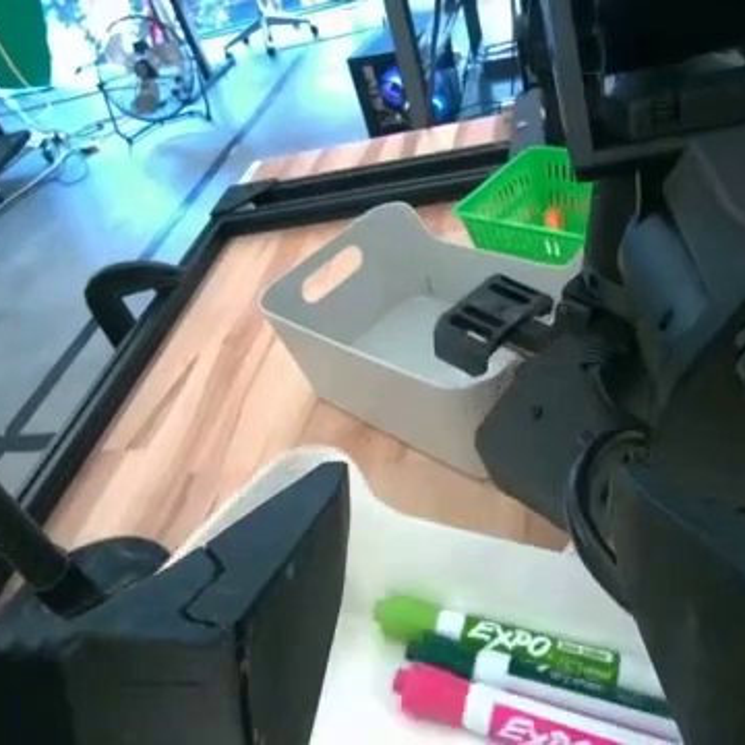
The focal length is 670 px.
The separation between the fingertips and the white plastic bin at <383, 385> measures 265 millimeters.
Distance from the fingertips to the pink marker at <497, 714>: 200 millimeters.
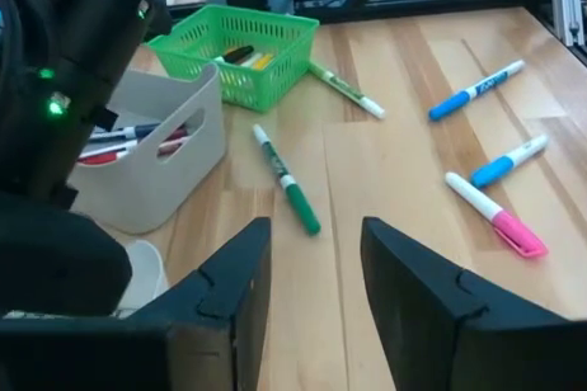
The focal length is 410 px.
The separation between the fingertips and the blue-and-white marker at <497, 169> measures 258 millimeters.
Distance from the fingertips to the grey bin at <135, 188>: 205 millimeters.
